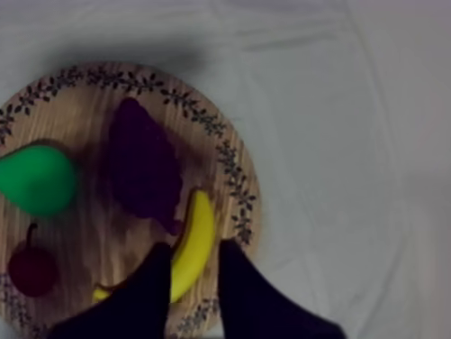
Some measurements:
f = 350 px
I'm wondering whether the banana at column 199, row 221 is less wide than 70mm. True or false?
true

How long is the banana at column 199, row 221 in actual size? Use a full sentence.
The true length of the banana at column 199, row 221, not its pixel size, is 99mm.

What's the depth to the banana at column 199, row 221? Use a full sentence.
The banana at column 199, row 221 sits 325mm from the camera.

